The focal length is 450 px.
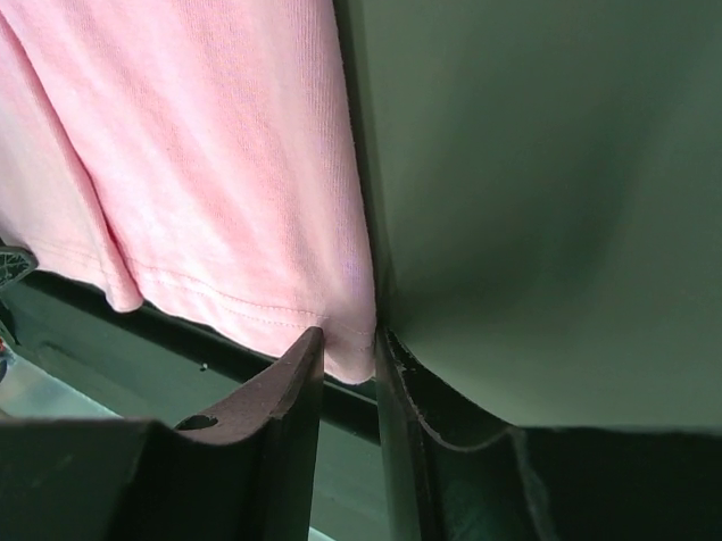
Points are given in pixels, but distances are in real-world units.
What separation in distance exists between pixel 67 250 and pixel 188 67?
0.14m

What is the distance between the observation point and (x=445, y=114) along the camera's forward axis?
0.10 metres

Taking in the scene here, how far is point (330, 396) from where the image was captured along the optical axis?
208mm

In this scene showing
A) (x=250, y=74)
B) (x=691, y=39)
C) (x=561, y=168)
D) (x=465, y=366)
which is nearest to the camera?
(x=691, y=39)

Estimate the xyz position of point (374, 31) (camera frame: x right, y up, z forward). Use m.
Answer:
(0.003, 0.051, 0.095)

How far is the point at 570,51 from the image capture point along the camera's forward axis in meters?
0.08

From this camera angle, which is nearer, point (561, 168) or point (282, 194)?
point (561, 168)

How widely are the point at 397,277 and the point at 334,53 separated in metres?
0.06

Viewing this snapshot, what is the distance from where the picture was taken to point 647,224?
3.53 inches

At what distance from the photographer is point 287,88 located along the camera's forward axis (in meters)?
0.11

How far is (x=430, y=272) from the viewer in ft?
0.41

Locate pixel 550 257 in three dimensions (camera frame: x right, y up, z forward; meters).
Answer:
(0.044, 0.003, 0.104)

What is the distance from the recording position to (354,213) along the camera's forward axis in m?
0.12

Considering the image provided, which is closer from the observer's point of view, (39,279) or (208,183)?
(208,183)

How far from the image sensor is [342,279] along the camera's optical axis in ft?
0.43

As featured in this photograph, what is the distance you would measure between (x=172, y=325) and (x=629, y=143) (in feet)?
0.77

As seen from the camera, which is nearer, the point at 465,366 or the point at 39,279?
the point at 465,366

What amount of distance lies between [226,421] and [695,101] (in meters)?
0.10

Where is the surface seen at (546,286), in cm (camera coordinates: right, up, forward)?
(4.5, -0.4, 10.9)

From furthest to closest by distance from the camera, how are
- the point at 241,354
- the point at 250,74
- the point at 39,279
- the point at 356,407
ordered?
the point at 39,279, the point at 241,354, the point at 356,407, the point at 250,74

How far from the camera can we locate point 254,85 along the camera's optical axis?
0.11 m

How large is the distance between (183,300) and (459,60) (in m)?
0.14

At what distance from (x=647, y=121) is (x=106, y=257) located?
192mm
